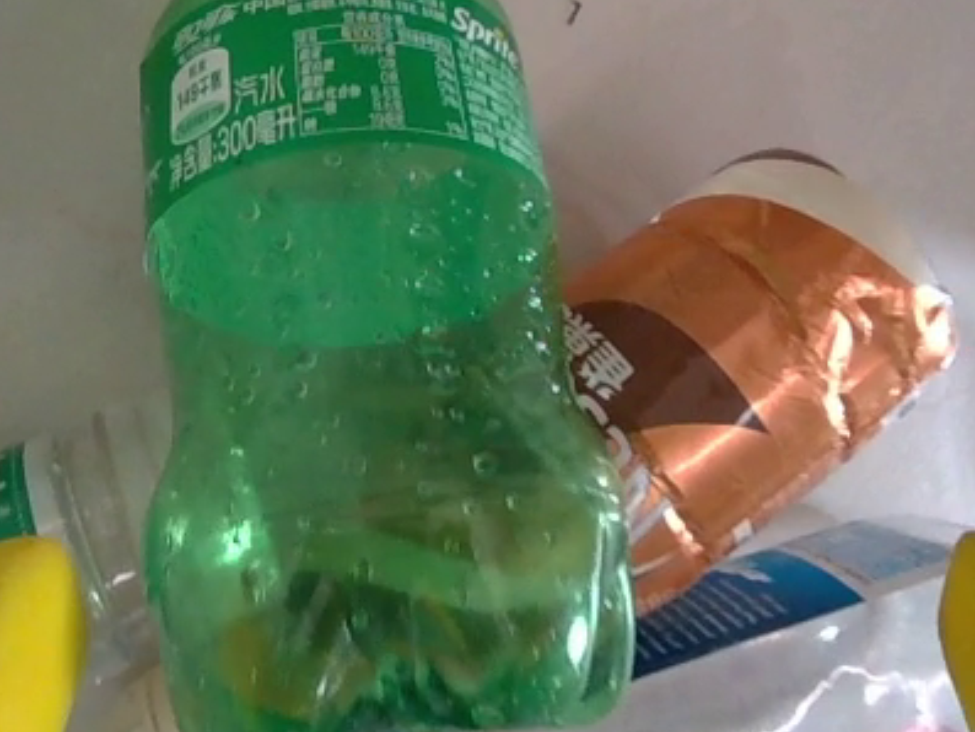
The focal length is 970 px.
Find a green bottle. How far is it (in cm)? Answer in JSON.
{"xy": [359, 352], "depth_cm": 11.8}
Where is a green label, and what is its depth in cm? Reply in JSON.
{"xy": [6, 499], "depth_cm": 14.1}
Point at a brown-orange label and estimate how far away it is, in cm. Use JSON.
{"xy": [752, 362], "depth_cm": 16.2}
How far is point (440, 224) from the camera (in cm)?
12.4
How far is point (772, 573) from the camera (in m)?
0.195
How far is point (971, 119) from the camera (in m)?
0.256
